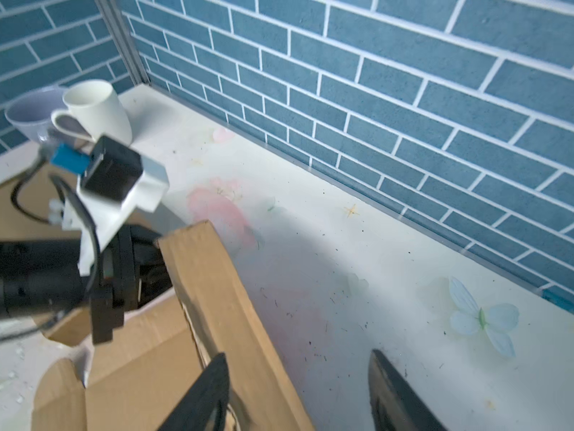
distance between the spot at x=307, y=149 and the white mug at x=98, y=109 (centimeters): 39.5
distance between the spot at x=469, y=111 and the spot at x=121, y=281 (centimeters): 41.6
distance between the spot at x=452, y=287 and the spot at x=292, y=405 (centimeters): 34.4
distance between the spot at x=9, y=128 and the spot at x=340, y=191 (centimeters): 72.9
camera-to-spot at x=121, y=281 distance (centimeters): 18.7
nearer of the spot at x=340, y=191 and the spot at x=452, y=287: spot at x=452, y=287
